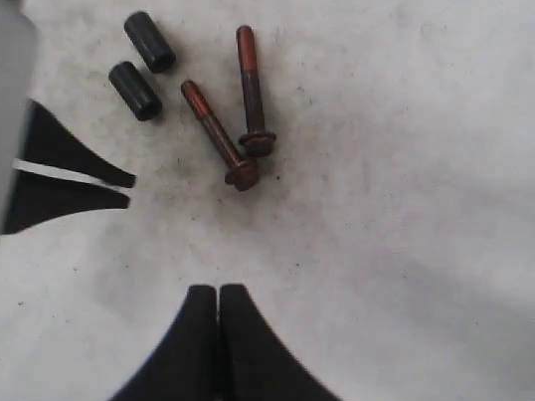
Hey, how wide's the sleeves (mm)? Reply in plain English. The span of the sleeves from edge to edge is 17 mm.
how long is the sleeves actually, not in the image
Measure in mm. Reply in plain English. Physically, the sleeves are about 38 mm in length.
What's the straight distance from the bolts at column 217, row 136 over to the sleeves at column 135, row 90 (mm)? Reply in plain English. The distance from the bolts to the sleeves is 58 mm.
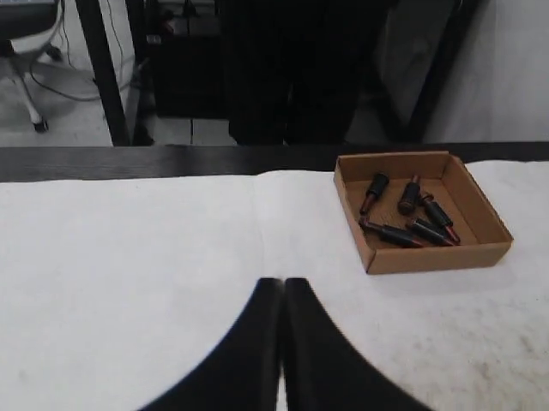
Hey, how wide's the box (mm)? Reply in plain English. The span of the box from edge to edge is 168 mm.
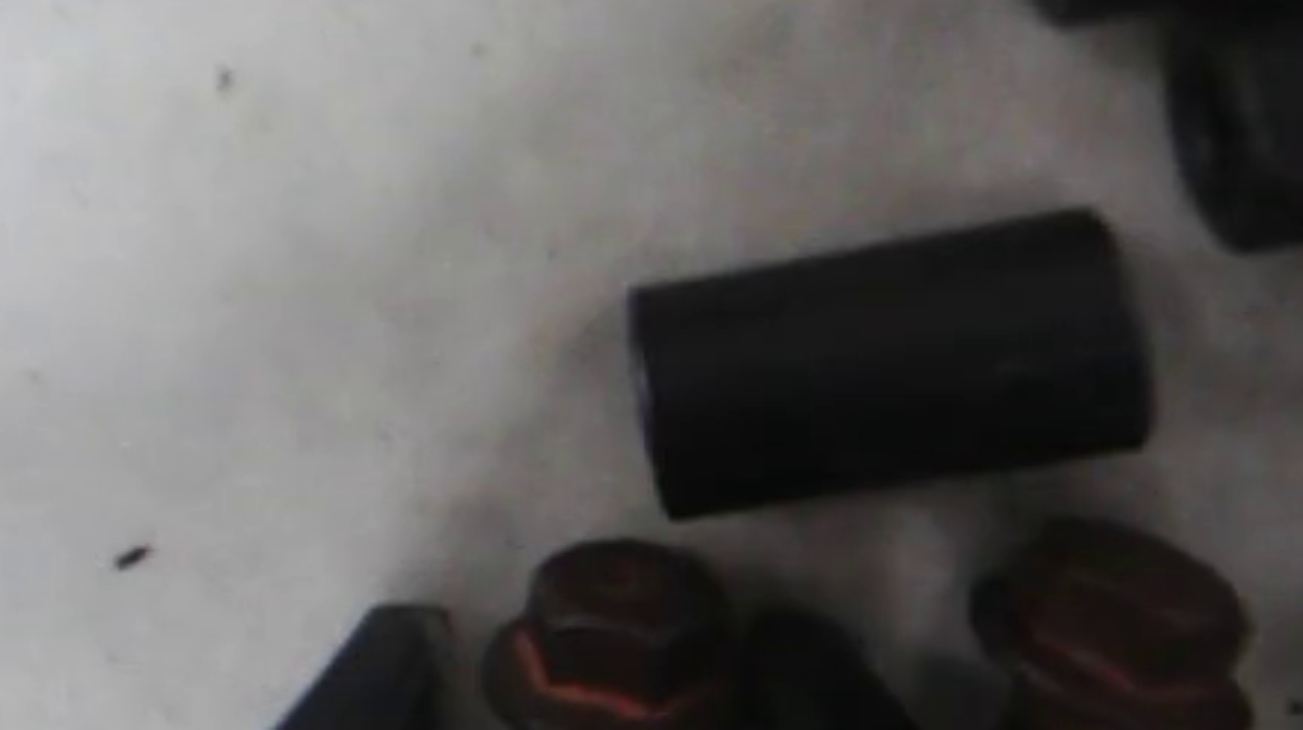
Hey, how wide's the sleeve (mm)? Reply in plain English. The span of the sleeve from edge to edge is 16 mm.
